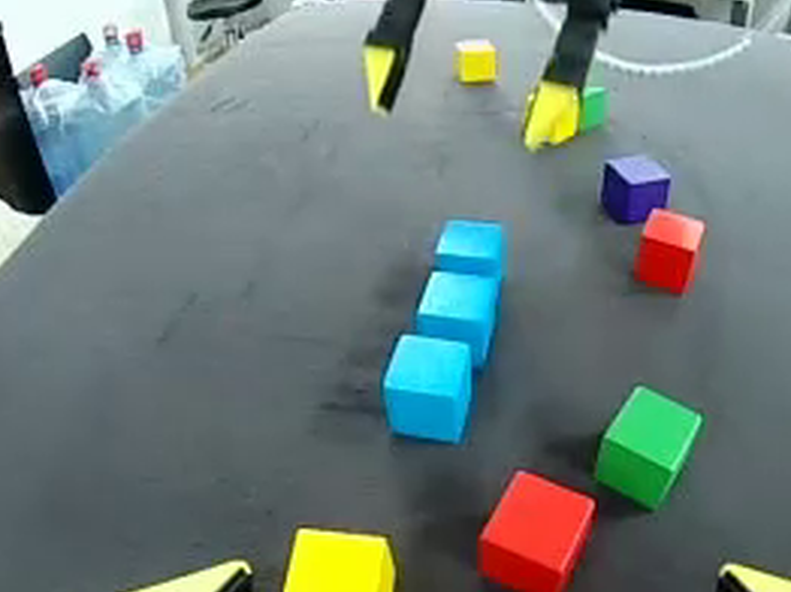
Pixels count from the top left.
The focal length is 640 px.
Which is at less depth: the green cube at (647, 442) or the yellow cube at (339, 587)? The yellow cube
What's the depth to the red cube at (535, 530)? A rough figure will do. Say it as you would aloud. Eight inches
